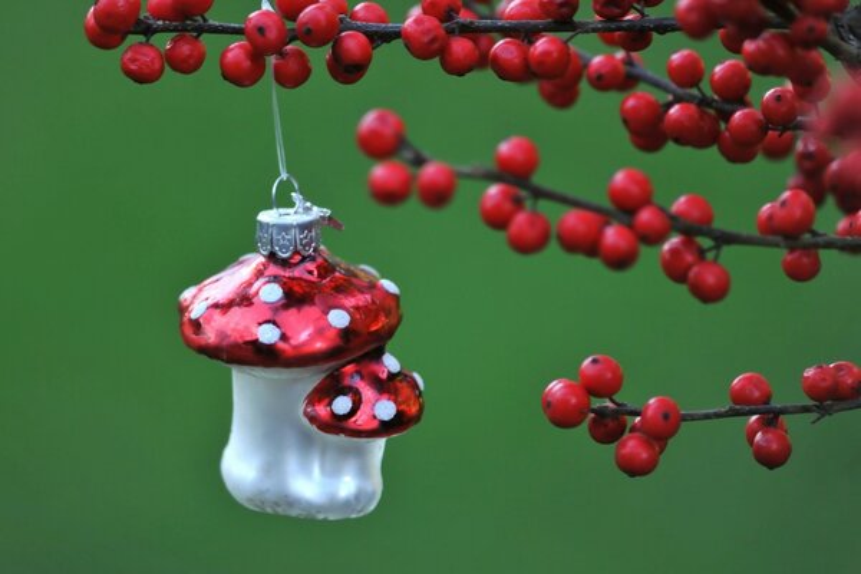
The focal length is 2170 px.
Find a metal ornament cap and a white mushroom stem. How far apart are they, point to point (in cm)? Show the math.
Metal ornament cap: pixel (292, 228), depth ~ 51.6 cm
White mushroom stem: pixel (294, 451), depth ~ 53.1 cm
Difference in the image plane ~ 5.4 cm
Depth difference = 53.1 - 51.6 = 1.5 cm
Total distance = sqrt(difference in the image plane**2 + depth difference**2) = sqrt(5.4**2 + 1.5**2) = 5.6 cm
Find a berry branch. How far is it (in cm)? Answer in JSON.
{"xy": [452, 25], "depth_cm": 49.6}
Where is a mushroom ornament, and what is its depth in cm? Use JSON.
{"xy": [303, 370], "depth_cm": 51.1}
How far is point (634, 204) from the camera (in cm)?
43.0
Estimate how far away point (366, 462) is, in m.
0.537
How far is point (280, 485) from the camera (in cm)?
53.0
